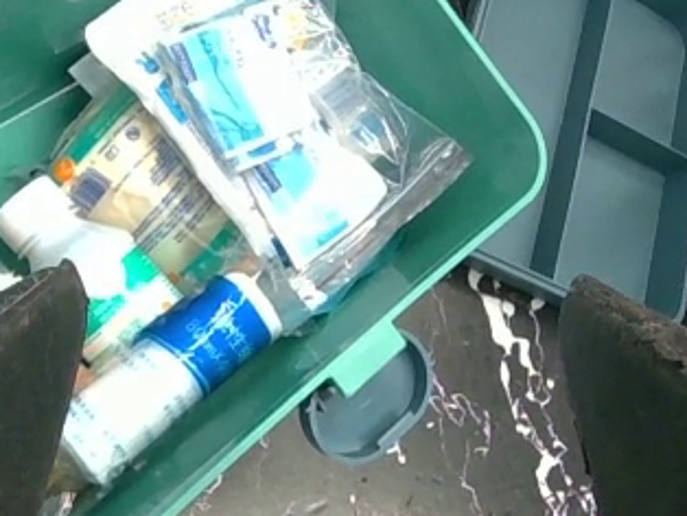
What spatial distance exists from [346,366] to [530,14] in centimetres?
29.4

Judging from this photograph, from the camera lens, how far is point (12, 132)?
0.354 meters

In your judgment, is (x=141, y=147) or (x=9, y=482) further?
(x=141, y=147)

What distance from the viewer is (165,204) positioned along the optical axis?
1.106ft

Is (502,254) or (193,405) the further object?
(502,254)

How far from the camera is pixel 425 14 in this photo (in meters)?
0.311

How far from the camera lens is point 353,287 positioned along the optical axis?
357mm

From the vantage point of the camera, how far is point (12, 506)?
0.396 feet

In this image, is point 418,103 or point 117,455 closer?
point 117,455

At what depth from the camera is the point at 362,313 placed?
298 mm

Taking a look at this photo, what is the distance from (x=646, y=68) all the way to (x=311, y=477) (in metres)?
0.312

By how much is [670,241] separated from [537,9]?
0.149 metres

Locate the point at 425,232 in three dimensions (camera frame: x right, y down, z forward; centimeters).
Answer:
(3.3, -1.0, 34.3)

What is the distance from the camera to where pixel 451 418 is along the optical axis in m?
0.414

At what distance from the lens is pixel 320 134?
0.324 metres

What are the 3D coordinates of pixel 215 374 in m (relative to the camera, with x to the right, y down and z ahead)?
(-0.044, 0.040, 0.298)

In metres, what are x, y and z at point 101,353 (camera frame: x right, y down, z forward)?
(-0.085, 0.033, 0.303)

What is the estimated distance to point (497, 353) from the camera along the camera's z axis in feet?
1.413

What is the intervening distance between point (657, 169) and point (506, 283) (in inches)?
5.24

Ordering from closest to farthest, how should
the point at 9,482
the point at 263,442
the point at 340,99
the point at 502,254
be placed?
1. the point at 9,482
2. the point at 340,99
3. the point at 263,442
4. the point at 502,254

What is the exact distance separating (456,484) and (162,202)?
19.1 cm

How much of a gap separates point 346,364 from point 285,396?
0.068 ft

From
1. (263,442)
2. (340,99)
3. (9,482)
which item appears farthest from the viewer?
(263,442)
